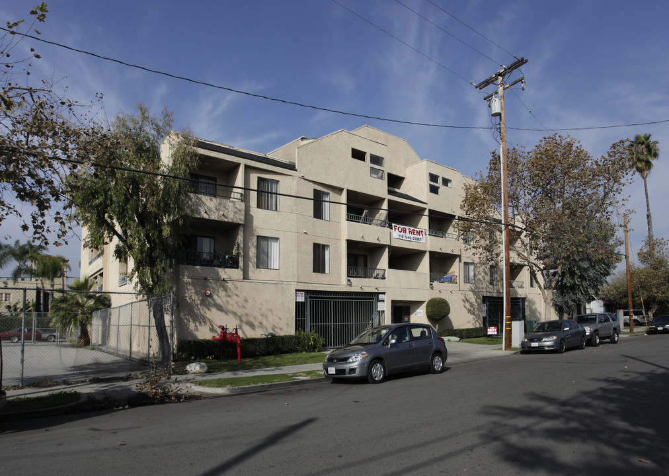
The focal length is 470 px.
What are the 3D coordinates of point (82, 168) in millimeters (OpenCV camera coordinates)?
(-6911, -1898, 13008)

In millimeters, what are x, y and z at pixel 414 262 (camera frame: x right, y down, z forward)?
(5243, 1618, 30906)

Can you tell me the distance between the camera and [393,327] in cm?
1365

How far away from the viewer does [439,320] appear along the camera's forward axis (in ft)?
98.2

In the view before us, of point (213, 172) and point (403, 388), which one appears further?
point (213, 172)

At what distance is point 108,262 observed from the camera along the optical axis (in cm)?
3022

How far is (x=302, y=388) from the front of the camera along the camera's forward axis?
1253 centimetres

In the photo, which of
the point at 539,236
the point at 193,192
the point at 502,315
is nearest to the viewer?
the point at 193,192

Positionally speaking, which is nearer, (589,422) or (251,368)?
(589,422)

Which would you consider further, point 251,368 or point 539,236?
point 539,236

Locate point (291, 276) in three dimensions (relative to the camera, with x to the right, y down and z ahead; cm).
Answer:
(-204, 182, 2267)

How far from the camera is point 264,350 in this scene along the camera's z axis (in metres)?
20.1

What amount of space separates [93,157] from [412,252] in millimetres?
22105

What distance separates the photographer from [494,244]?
29.1 metres

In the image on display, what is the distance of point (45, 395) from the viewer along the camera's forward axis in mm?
10781

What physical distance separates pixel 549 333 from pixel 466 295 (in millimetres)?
12907

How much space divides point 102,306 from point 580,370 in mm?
24951

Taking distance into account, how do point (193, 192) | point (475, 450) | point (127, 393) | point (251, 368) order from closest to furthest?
point (475, 450) → point (127, 393) → point (251, 368) → point (193, 192)

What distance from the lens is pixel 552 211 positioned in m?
26.1

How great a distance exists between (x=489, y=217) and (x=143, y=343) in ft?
70.8

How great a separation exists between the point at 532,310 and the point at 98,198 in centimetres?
3641

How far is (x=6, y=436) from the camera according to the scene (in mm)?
7707

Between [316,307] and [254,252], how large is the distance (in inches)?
179
